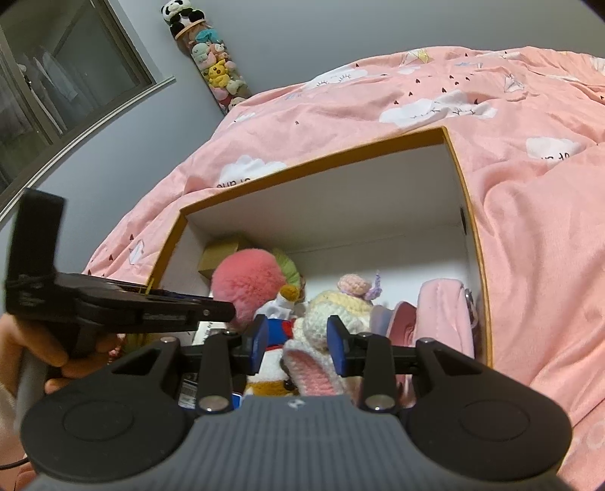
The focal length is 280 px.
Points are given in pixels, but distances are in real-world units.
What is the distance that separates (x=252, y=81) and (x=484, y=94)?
1926 mm

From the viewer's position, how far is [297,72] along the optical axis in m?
1.747

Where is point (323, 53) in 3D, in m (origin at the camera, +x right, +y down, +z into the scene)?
(0.178, -1.385, 1.583)

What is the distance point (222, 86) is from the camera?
1.795m

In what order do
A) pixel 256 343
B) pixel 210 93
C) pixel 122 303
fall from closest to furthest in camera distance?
pixel 256 343, pixel 122 303, pixel 210 93

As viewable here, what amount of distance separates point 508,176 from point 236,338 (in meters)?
0.331

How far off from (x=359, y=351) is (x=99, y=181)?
1618 mm

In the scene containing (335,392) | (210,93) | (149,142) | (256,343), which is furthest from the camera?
(210,93)

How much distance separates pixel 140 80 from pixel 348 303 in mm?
2114

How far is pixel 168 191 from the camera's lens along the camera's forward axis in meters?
0.567

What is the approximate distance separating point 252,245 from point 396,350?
272 millimetres

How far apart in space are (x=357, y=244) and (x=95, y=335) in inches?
10.09

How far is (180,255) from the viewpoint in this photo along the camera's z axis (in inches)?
12.27

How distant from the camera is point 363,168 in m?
0.214

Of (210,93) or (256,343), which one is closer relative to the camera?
(256,343)

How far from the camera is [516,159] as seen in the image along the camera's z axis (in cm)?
27.6

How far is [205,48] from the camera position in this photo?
1563 millimetres

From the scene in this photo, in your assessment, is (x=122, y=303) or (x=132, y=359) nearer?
(x=132, y=359)

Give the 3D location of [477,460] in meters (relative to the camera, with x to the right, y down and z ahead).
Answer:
(0.033, 0.038, 0.033)

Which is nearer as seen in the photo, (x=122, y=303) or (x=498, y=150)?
(x=122, y=303)

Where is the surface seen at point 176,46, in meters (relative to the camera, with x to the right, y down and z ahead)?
(-0.919, -1.585, 1.567)

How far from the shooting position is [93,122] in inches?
46.81

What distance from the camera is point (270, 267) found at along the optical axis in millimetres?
269
